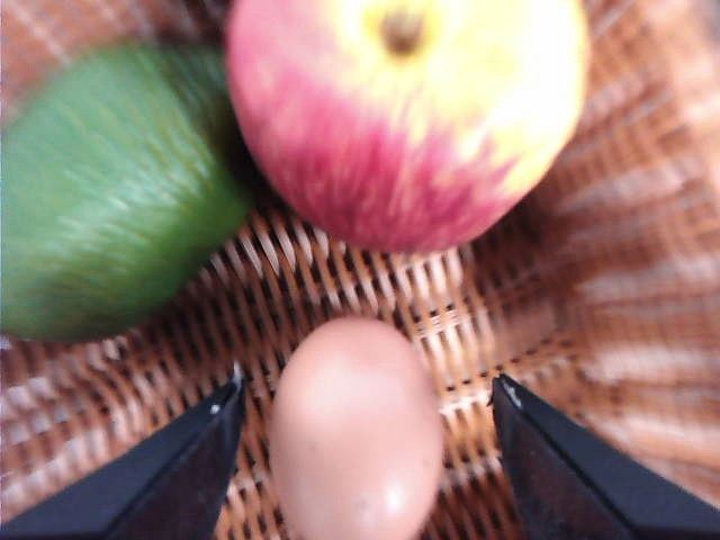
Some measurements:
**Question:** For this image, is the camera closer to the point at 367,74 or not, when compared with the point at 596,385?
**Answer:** yep

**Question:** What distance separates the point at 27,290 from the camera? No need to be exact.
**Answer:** about 11 cm

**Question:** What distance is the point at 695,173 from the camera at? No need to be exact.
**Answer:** about 10 cm

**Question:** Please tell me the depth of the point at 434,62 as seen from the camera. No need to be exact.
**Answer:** about 8 cm

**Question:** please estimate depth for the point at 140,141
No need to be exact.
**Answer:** about 10 cm

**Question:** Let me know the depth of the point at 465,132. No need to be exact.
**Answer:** about 8 cm

